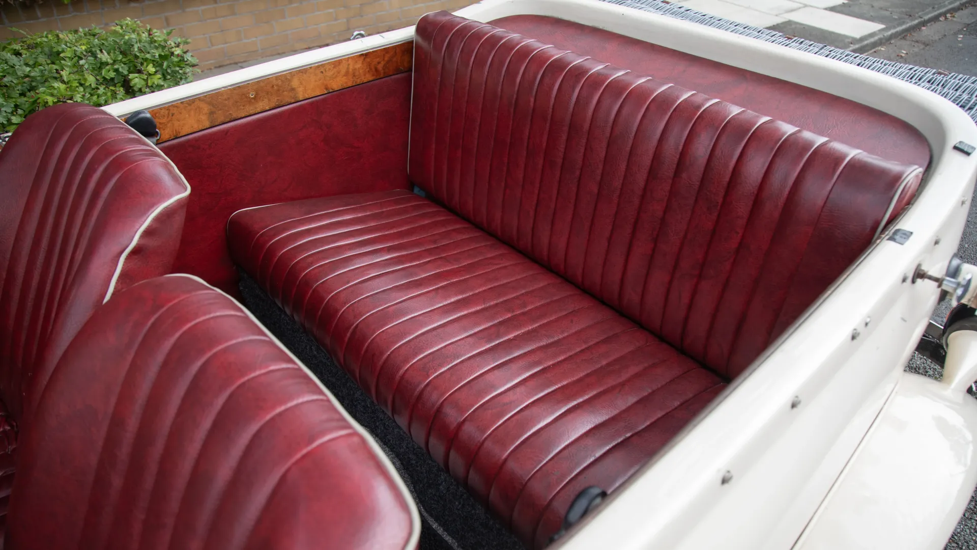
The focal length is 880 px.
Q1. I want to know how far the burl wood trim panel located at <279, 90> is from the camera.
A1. 207.9 cm.

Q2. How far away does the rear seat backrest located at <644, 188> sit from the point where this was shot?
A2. 176.5 cm.

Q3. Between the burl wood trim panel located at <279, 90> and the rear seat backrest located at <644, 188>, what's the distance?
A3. 90.3 cm.

